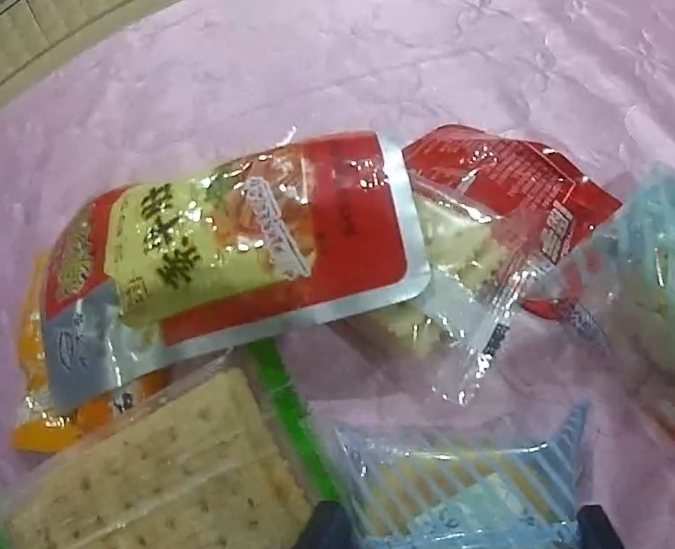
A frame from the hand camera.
Operator: If you stretched a string from the green-edged cracker pack located at (x=150, y=527) straight to the blue-striped cracker packet located at (x=465, y=535), how long would it be in metres?
Robot: approx 0.087 metres
Operator: depth of the spot at (x=649, y=428)
(in metres)
Robot: Its depth is about 0.116 metres.
Operator: How far would I have to move to get from the pink tablecloth located at (x=606, y=94) to the spot at (x=652, y=548) in a straight line in metres?
Robot: Estimated: 0.197 metres.
Operator: Say whether the green-edged cracker pack located at (x=150, y=527) is located less than 0.06 metres from the camera that shot this. (yes/no)
Robot: No
Operator: Is the pink tablecloth located at (x=606, y=94) or is the blue-striped cracker packet located at (x=465, y=535) the farther one from the camera?
Robot: Probably the pink tablecloth.
Operator: Let me check the distance from the spot at (x=193, y=186) to the spot at (x=67, y=491). (in metres)
Robot: The distance is about 0.100 metres.
Operator: please estimate depth for the spot at (x=302, y=313)
(in metres)
Robot: That's 0.129 metres.
Operator: Distance of the spot at (x=67, y=491) from the lens in metres?
Robot: It's 0.122 metres away.
